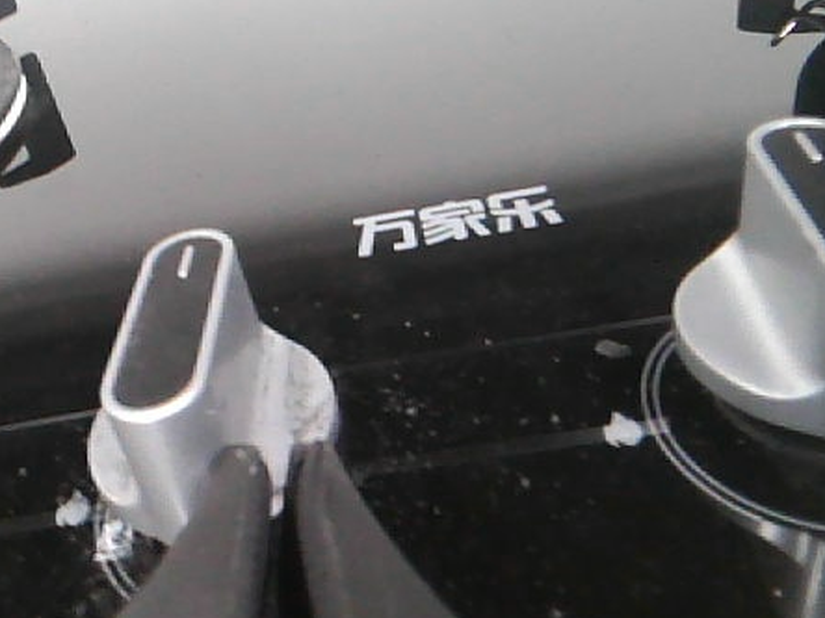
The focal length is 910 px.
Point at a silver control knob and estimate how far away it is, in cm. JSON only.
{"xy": [201, 379], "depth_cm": 13.1}
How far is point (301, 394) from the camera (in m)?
0.16
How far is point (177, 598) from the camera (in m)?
0.08
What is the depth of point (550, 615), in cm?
13.7
